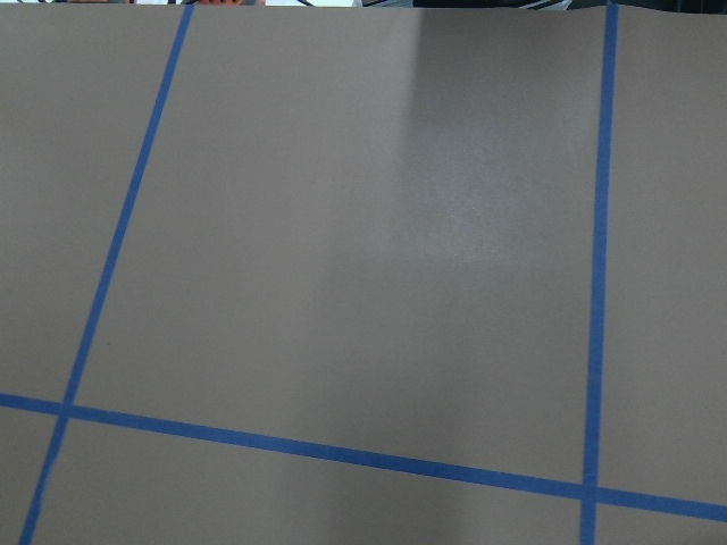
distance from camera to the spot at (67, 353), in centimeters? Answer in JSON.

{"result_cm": 40.9}

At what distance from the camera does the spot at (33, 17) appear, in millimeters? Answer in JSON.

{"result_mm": 507}

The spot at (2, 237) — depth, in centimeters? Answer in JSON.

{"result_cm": 44.3}

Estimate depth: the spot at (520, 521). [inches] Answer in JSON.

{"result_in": 13.7}

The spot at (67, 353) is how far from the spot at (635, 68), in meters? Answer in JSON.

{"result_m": 0.511}

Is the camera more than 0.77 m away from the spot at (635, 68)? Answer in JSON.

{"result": false}

